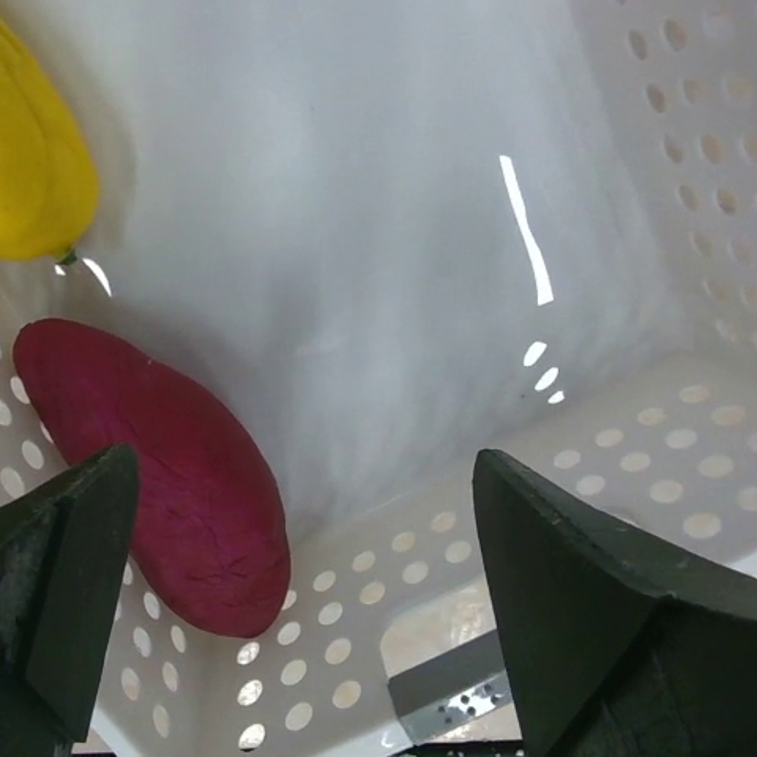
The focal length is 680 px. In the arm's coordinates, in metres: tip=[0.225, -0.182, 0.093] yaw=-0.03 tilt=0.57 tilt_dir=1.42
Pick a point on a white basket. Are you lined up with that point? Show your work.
White basket: pixel (675, 347)
Where the gripper would land: (281, 365)
Offset right in the picture ≈ 0.131 m
Offset up in the picture ≈ 0.005 m
Picture right, in the arm's axes = (cos(yaw), sin(yaw)) = (cos(-0.03), sin(-0.03)) = (1.000, -0.030)
Picture up, in the arm's axes = (-sin(yaw), cos(yaw)) = (0.030, 1.000)
Move = offset right × picture right + offset up × picture up = 0.131 × (1.000, -0.030) + 0.005 × (0.030, 1.000) = (0.131, 0.001) m
Target = tip + move = (0.225, -0.182) + (0.131, 0.001) = (0.356, -0.181) m
Distance to move = √(0.131² + 0.001²) = 0.131 m
Lined up (within 0.02 m)? 0.131 ≥ 0.02, so no
